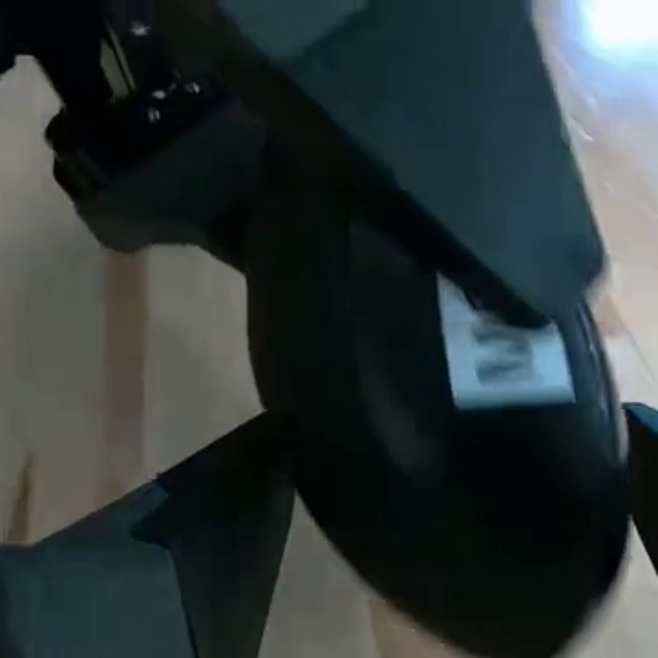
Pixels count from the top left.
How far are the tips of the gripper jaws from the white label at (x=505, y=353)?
4.5 centimetres
